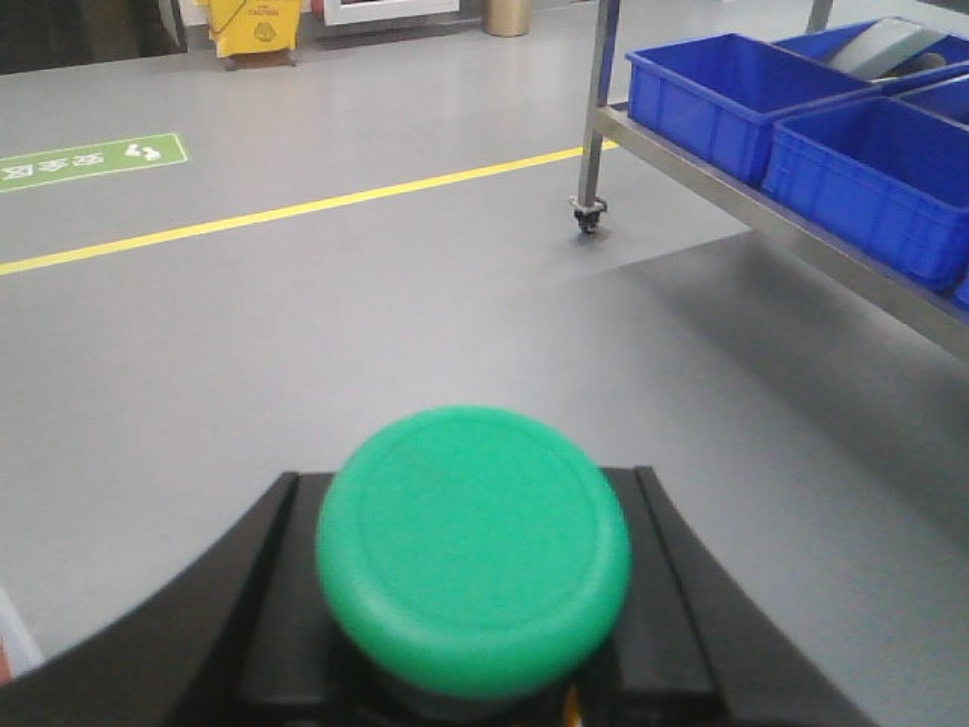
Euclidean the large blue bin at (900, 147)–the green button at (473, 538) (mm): 1793
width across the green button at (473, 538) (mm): 39
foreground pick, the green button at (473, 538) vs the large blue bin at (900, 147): green button
